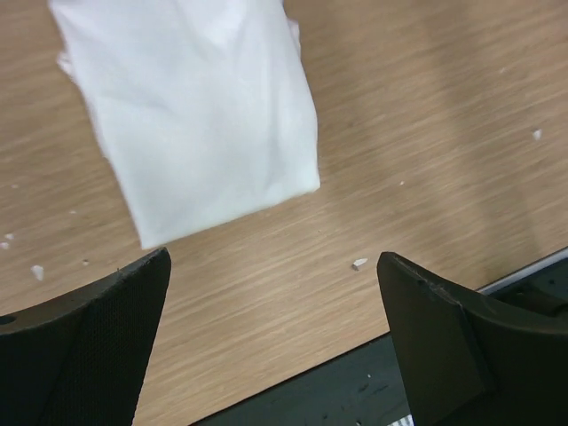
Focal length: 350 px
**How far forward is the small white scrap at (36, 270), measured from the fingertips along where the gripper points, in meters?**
0.104 m

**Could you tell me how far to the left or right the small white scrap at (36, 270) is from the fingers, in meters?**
left: 0.251 m

